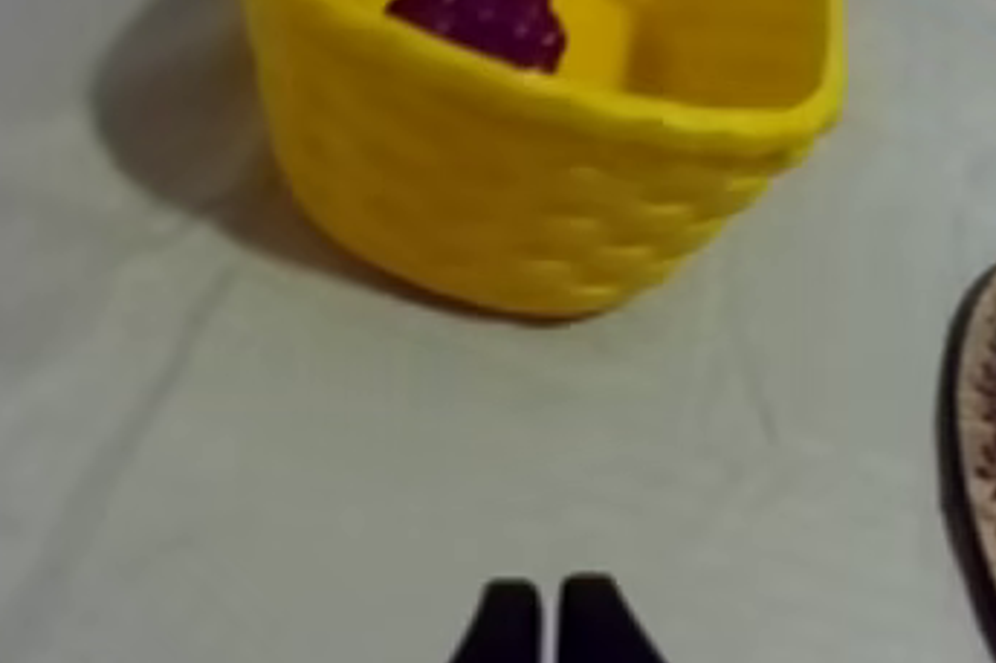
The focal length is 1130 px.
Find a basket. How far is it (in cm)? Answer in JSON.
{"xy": [528, 189], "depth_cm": 32.5}
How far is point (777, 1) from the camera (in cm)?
40.2
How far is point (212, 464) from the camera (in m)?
0.325
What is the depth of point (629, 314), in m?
0.396
